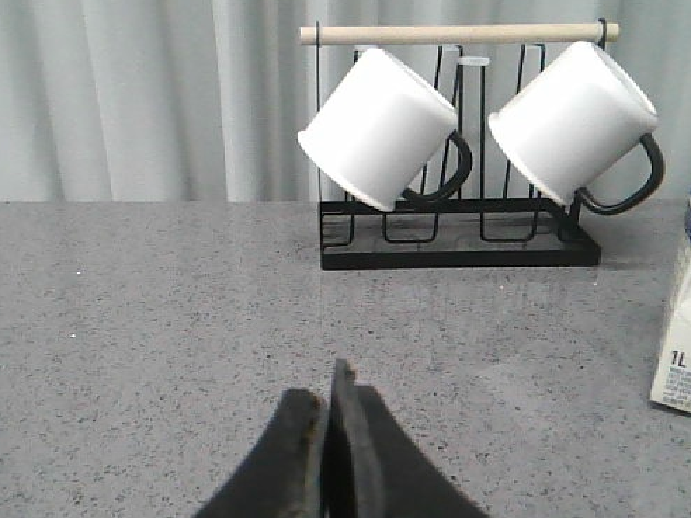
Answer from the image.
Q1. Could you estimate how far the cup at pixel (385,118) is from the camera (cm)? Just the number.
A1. 48.0

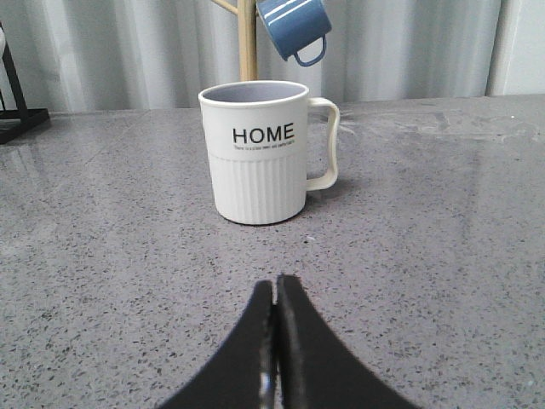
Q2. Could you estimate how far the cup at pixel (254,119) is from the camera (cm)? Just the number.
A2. 26.8

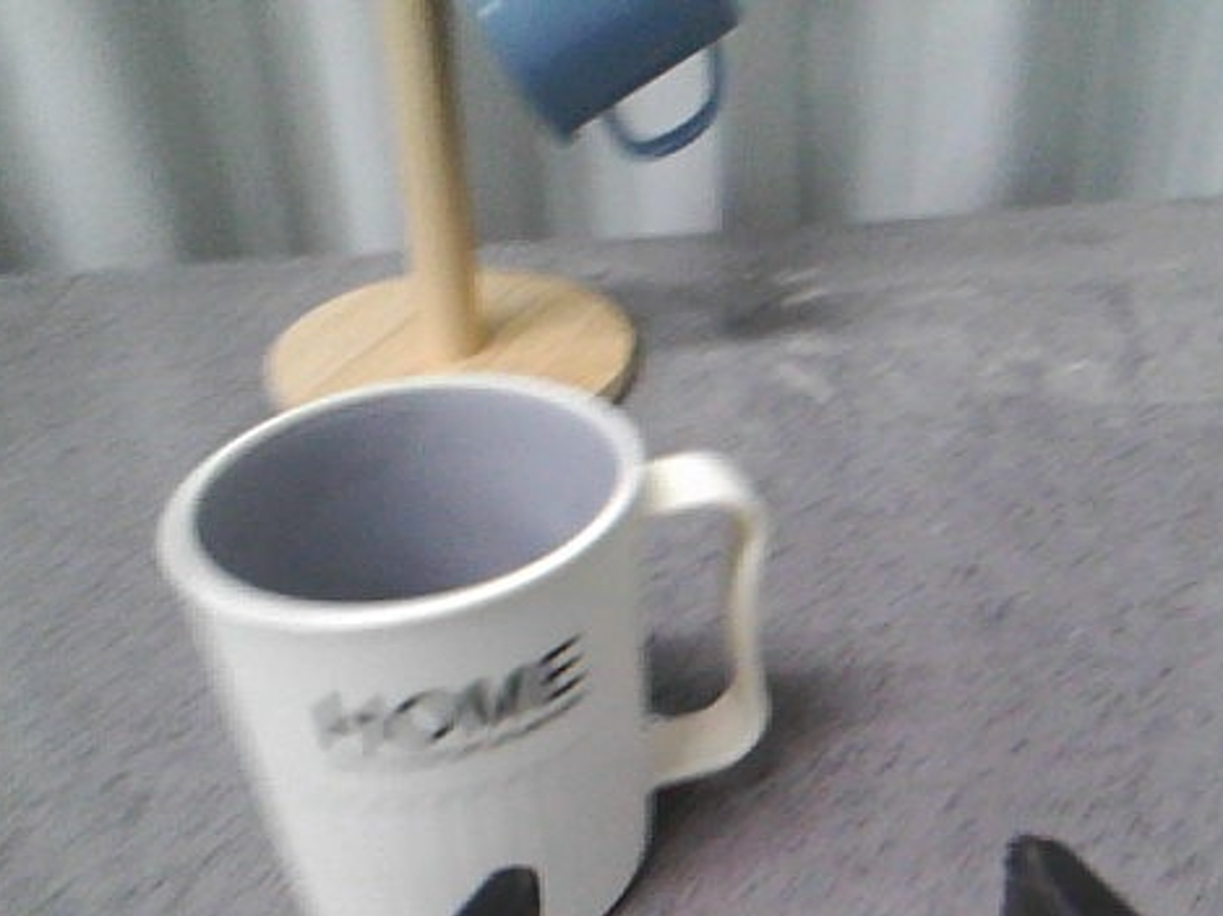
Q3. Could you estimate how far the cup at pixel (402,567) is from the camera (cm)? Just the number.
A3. 26.2

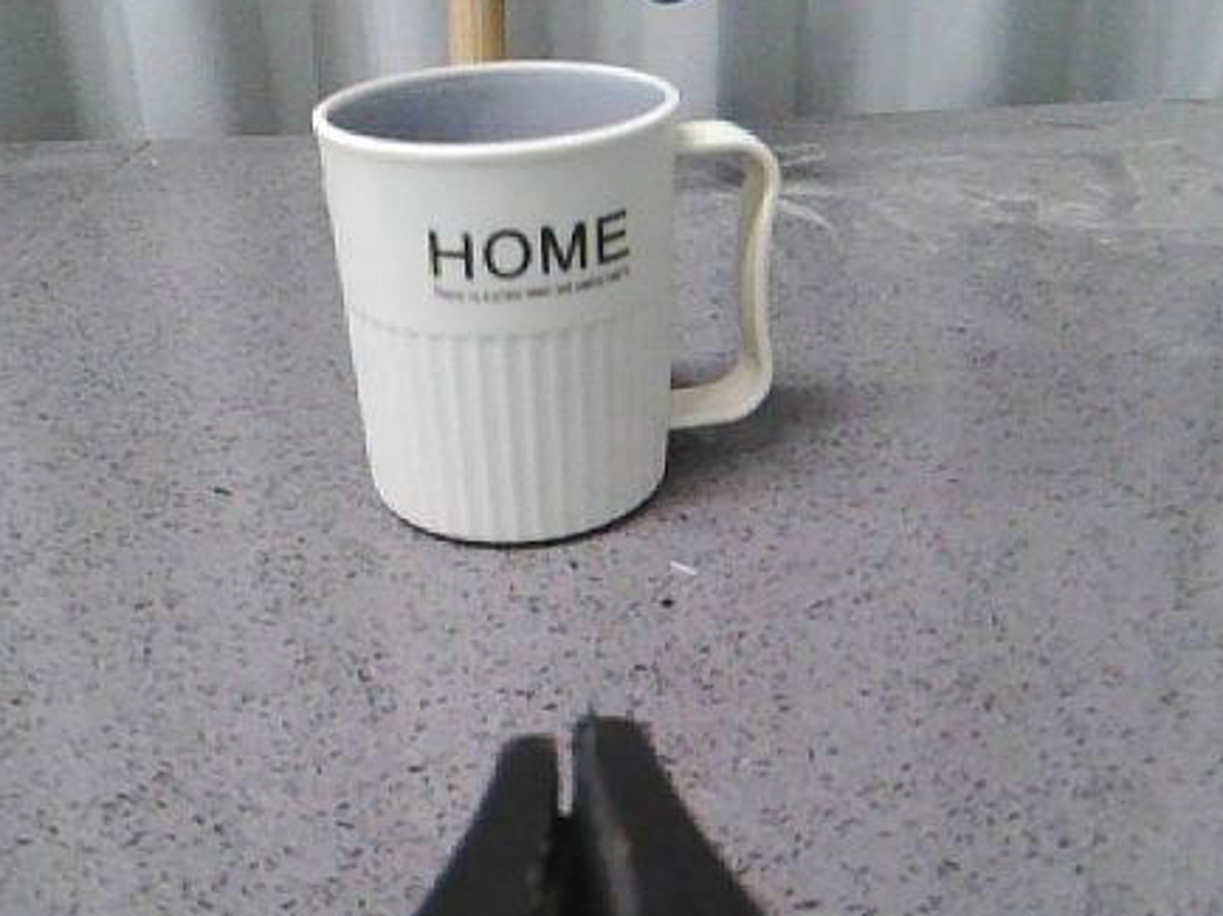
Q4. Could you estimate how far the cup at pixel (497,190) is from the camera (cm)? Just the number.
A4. 26.8

